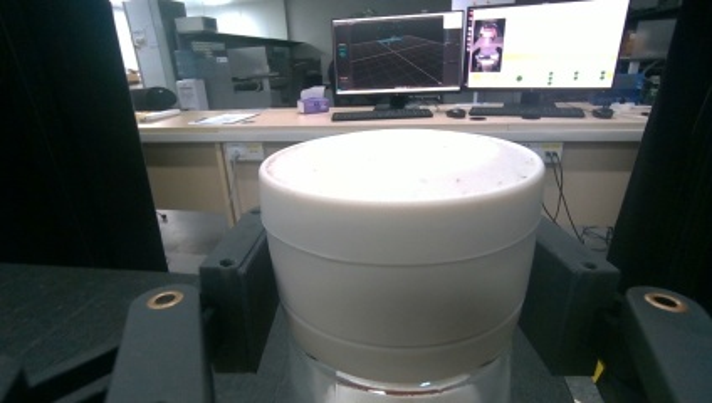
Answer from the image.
Input: Give me the range from the camera to the white-lidded jar at (403, 252).
Output: 0.06 m.
Input: Between the point at (553, 294) and the point at (118, 116), how much farther out is the latter?
Output: 1.13 m.
Input: Tell me which of the point at (68, 183) and the point at (135, 57) sits nearer to the lens.
Output: The point at (68, 183).
Input: Say whether the point at (652, 259) sits closer to the lens than the point at (182, 86) does.
Output: Yes.
Input: Please tell me the depth of the point at (491, 93) as seen from the camera.
Output: 1.68 m.
